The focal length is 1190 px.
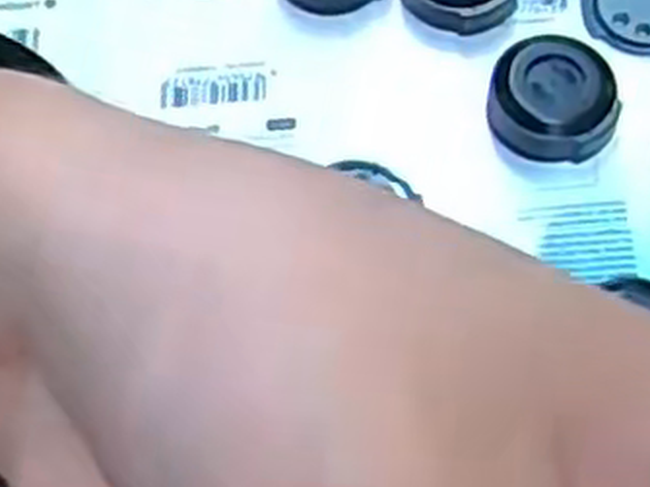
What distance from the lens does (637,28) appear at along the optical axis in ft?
0.955

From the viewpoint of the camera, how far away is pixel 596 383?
0.113 meters

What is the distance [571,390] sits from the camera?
0.369 ft

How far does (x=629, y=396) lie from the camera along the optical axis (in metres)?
0.113

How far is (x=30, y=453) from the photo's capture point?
0.132m

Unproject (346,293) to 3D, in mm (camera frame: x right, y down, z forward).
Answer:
(2, 5, 108)

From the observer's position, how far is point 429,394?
0.339 feet

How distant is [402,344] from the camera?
10.6 centimetres

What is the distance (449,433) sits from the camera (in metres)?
0.103

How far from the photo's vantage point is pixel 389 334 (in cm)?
10.6
